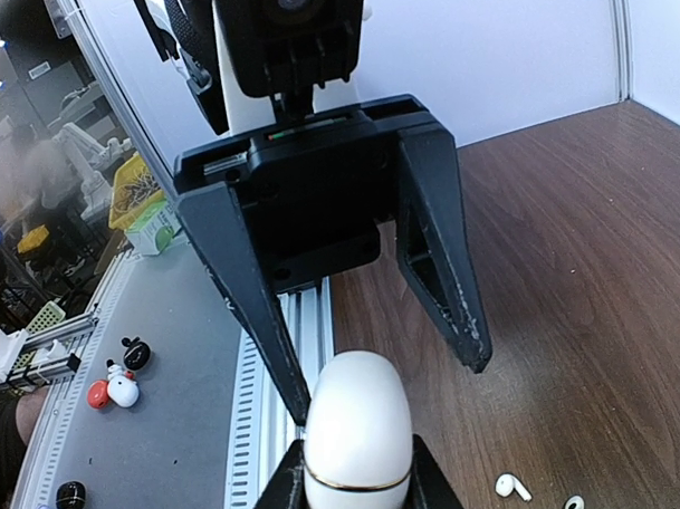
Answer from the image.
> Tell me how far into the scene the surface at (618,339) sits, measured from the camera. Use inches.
11.6
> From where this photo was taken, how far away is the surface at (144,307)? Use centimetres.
63.2
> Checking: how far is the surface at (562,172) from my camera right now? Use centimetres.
50.9
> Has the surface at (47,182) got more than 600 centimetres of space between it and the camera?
no
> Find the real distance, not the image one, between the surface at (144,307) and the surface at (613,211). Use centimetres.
77.3
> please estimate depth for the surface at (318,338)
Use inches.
17.4
